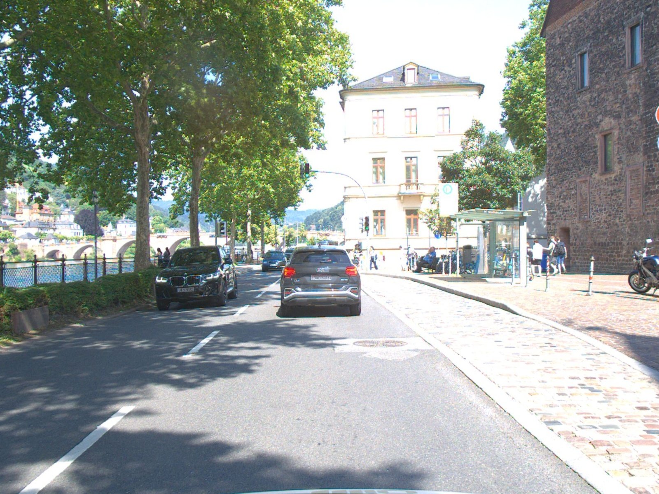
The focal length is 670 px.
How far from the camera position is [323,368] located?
8.33 meters

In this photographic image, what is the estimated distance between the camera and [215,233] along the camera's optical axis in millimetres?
41213

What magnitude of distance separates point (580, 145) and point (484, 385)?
111 feet

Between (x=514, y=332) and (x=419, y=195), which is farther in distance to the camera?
(x=419, y=195)

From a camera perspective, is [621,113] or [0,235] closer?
[0,235]

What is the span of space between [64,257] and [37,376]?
18134 mm

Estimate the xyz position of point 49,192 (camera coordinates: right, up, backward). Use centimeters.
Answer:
(-1112, 205, -2635)

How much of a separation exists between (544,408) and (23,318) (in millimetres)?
10364

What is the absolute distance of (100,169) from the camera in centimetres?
3031

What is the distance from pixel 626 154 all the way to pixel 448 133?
22.4 meters

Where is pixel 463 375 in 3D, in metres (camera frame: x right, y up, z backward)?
(1.55, -1.41, -7.69)

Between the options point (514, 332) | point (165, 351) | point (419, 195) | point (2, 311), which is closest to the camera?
point (165, 351)

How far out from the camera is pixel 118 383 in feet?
25.9

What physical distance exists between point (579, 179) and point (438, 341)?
3051 centimetres

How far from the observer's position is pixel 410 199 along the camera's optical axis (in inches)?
2155

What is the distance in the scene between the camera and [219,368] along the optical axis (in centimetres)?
842

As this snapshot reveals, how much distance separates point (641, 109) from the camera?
104ft

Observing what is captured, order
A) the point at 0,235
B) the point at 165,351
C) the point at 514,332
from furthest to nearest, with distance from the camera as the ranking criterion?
1. the point at 0,235
2. the point at 514,332
3. the point at 165,351

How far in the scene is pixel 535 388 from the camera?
6938 millimetres

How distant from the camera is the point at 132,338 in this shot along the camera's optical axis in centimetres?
1209

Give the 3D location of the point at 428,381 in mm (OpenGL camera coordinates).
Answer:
(1092, -1424, -7367)

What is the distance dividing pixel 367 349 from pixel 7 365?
5.31 meters

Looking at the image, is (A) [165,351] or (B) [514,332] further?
(B) [514,332]
